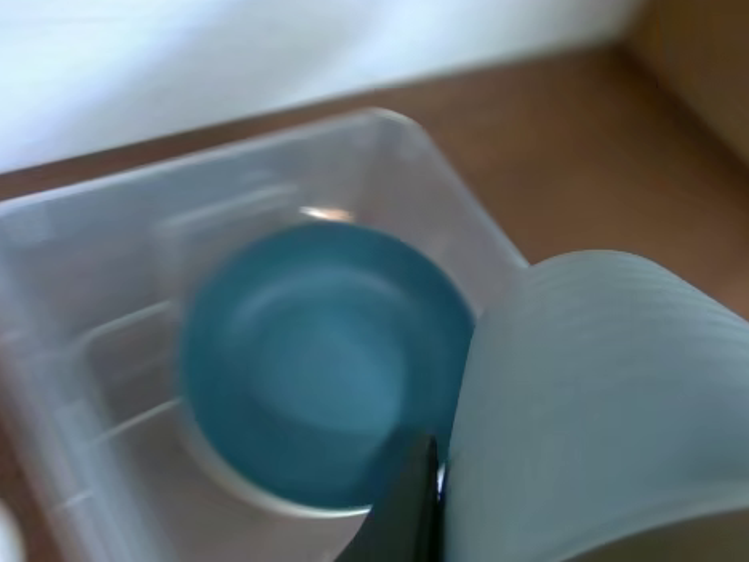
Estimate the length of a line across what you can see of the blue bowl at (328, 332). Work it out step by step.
Real size ≈ 19.4 cm
Edges: (291, 501), (350, 225)
Size in the image = √((350 − 291)² + (501 − 225)²) = 282 px
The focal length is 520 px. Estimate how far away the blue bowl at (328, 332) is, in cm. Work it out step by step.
Depth = focal length × real size / size in the image = 520 × 19.4 / 282 = 35.8 cm
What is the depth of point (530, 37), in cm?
71.2
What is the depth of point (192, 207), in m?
0.33
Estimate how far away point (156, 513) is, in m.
0.32
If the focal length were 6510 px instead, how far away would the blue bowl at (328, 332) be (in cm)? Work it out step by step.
Depth = focal length × real size / size in the image = 6510 × 19.4 / 282 = 447.9 cm
